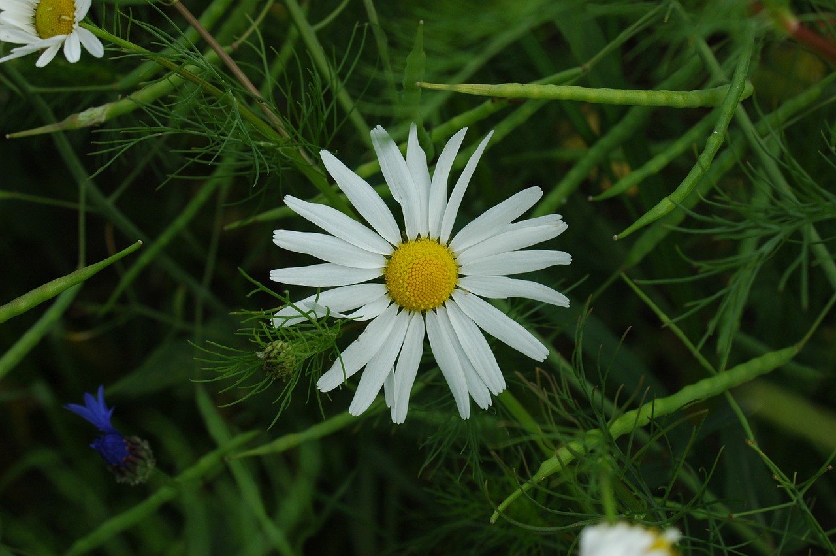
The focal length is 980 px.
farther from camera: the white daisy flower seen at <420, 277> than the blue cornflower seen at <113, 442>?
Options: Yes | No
No
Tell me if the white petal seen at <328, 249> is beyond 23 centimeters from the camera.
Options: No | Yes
No
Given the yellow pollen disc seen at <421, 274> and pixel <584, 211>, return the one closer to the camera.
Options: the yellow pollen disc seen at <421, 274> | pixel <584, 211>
the yellow pollen disc seen at <421, 274>
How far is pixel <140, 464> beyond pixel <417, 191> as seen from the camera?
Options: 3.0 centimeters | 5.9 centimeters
3.0 centimeters
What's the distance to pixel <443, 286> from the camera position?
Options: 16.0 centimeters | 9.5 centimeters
16.0 centimeters
